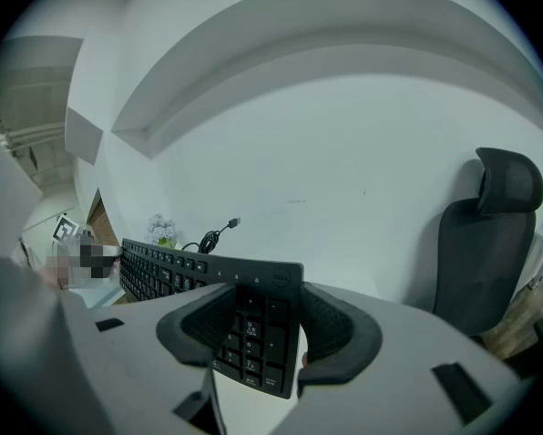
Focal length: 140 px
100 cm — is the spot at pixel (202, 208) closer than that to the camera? Yep.
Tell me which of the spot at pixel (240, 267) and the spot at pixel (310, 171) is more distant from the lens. The spot at pixel (310, 171).
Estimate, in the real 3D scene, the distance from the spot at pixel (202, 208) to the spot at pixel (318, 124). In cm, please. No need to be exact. 57 cm.
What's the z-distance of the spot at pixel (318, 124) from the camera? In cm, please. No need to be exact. 36 cm.
